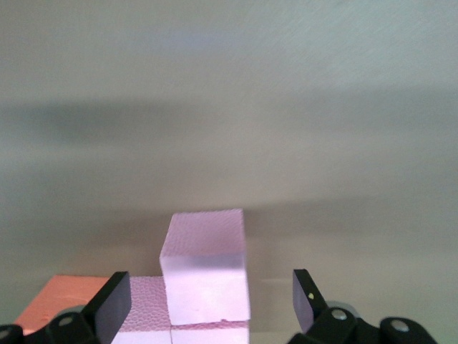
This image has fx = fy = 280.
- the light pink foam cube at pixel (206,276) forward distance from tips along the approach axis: 2.4 centimeters.
